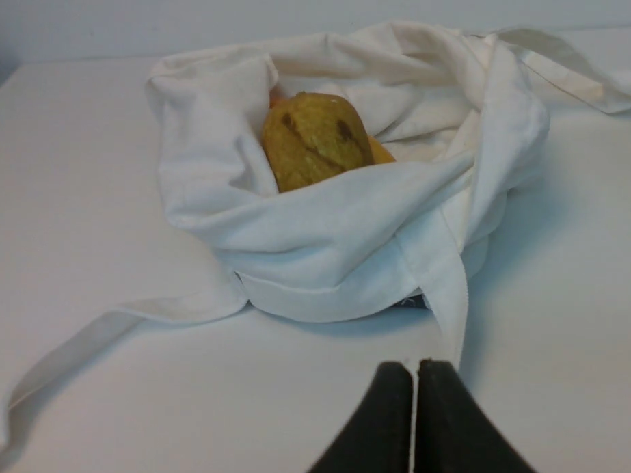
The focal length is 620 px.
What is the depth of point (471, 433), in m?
0.088
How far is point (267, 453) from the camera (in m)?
0.253
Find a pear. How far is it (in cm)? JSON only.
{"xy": [314, 139], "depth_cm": 27.8}
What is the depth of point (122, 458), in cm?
25.4
